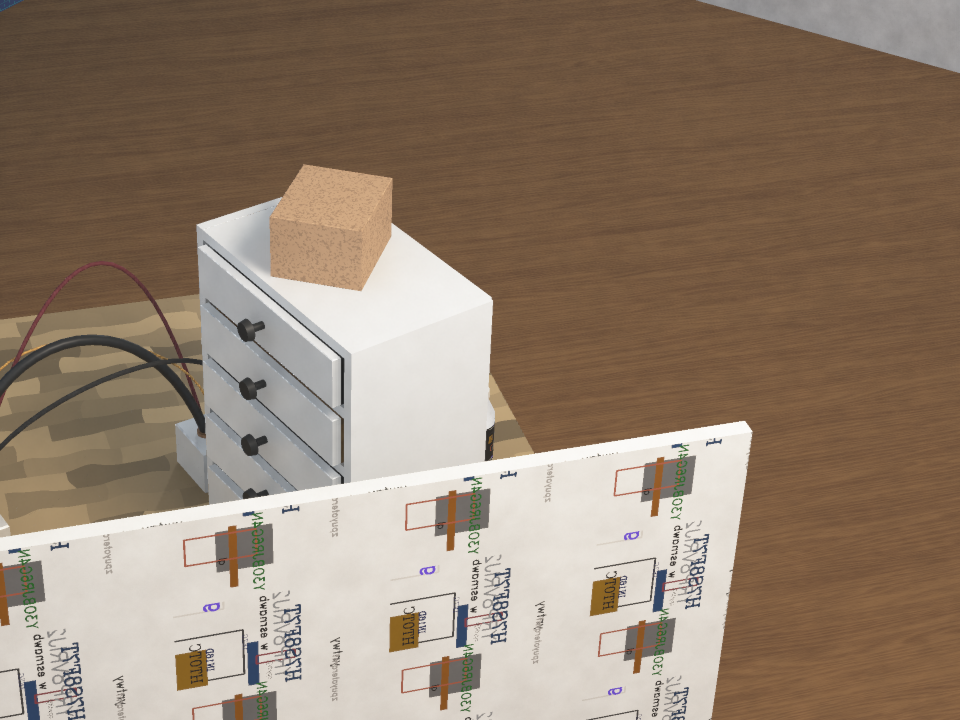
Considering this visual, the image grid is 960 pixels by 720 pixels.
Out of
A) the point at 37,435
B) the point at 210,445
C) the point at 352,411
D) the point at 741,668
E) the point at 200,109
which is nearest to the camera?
the point at 352,411

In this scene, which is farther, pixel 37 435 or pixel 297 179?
pixel 37 435

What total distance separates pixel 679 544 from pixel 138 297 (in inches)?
102.27

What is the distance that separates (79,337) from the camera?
256.2 cm

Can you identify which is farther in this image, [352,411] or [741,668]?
[741,668]

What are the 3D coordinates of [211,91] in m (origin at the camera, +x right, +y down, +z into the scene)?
(-0.710, -0.710, 5.405)

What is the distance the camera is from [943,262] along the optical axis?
4834 millimetres

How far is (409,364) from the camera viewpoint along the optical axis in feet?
7.683

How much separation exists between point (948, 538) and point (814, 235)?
1.142 metres

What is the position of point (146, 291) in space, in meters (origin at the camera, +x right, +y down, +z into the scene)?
(-0.436, -0.089, 2.671)

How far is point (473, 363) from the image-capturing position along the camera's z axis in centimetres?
240.9

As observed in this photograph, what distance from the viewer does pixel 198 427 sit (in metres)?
2.743

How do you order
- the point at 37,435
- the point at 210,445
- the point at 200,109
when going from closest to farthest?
the point at 210,445
the point at 37,435
the point at 200,109

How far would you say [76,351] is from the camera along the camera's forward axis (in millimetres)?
3019

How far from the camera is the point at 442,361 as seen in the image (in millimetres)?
2374

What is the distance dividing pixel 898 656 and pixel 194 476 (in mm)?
1518

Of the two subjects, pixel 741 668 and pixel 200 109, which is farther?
pixel 200 109

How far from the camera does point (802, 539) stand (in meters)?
3.958

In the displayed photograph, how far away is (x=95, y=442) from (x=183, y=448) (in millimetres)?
148

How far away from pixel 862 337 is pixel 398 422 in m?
2.376

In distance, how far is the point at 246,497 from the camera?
253.2cm

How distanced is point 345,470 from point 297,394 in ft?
0.347

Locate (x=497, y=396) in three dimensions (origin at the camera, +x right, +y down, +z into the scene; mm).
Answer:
(25, 53, 2968)
